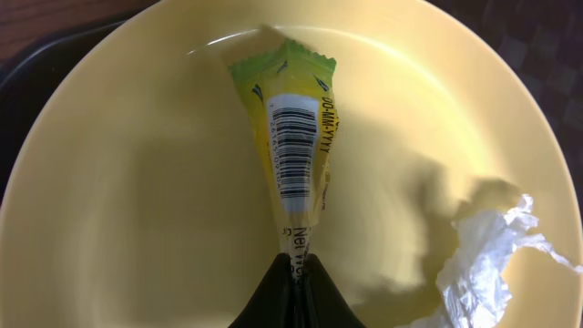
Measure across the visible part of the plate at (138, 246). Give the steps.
Real size: about 17.4 cm
Edge pixels: (17, 164), (564, 162)
Apparent size = sqrt((564 - 17)^2 + (164 - 162)^2) = 547 px
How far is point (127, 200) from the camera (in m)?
0.11
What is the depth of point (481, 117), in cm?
10.8
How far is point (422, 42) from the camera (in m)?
0.10
